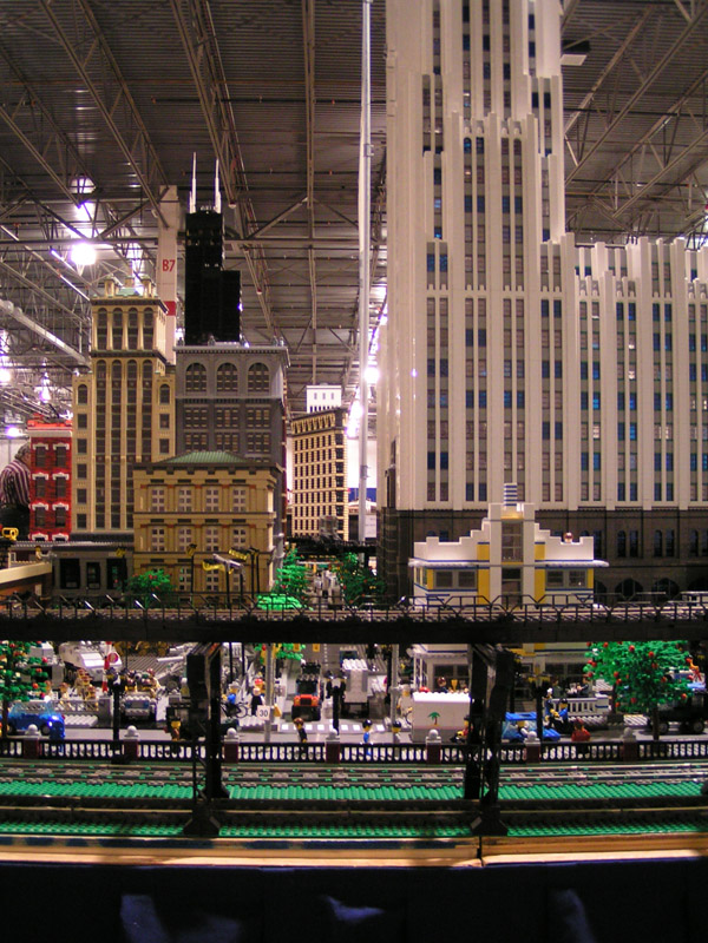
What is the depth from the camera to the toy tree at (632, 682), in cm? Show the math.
Opposite edges: (586, 665), (691, 665)
Actual size parallel to the image plane ≈ 12.7 cm
Apparent size = 691 - 586 = 105 px
Focal length ≈ 1040 px
Distance from the camera = focal length · actual size / apparent size = 1040 · 12.7 / 105 = 125.8 cm
